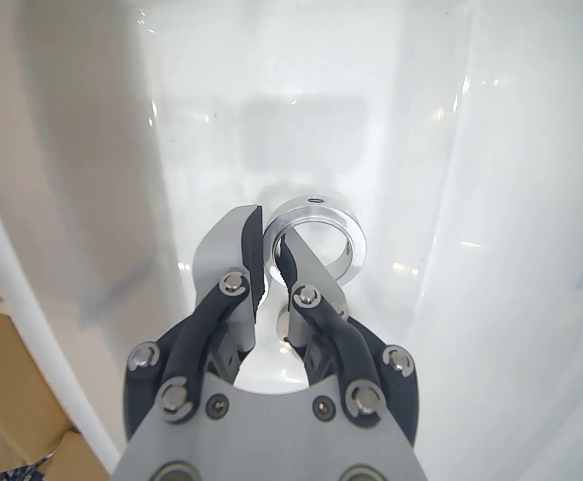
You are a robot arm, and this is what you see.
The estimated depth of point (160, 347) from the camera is 0.072 meters.
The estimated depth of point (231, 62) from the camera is 0.125 meters.
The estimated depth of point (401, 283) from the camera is 0.174 meters.
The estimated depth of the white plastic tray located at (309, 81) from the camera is 0.127 meters.
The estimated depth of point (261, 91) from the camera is 0.131 meters.
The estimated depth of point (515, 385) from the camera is 0.207 meters.
